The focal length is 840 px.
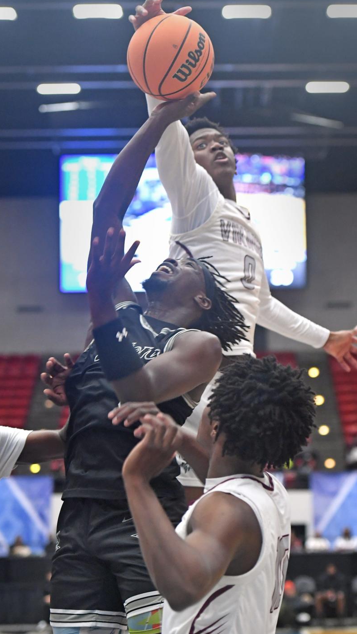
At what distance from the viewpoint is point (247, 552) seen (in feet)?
6.23

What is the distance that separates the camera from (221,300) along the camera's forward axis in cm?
327

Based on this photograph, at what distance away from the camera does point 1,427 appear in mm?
3167

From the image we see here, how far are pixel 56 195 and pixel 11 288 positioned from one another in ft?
6.95

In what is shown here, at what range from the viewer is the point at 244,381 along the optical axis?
210 cm

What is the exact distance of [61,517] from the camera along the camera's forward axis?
101 inches

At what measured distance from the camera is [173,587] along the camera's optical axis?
1.67 metres

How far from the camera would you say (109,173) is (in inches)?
104

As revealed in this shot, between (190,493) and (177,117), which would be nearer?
(177,117)

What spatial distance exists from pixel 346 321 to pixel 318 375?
1.33m

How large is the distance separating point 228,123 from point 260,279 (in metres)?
12.3

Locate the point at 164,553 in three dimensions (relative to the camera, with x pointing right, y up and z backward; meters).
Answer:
(-0.03, -0.47, -1.68)

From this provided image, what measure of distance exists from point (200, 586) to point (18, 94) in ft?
46.8

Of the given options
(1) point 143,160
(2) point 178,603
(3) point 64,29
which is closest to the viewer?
(2) point 178,603

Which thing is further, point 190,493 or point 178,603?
point 190,493

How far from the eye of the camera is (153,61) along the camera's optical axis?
3.14m

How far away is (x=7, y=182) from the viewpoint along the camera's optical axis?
56.3 ft

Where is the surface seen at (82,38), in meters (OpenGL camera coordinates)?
(-1.50, 4.36, -13.25)

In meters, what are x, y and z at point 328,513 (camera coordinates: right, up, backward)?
(2.32, -3.04, -12.94)

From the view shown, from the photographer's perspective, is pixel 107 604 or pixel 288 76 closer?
pixel 107 604

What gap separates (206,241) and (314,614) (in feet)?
28.9

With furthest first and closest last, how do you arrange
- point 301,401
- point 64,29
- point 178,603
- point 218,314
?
point 64,29 → point 218,314 → point 301,401 → point 178,603

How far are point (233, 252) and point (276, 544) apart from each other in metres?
1.80
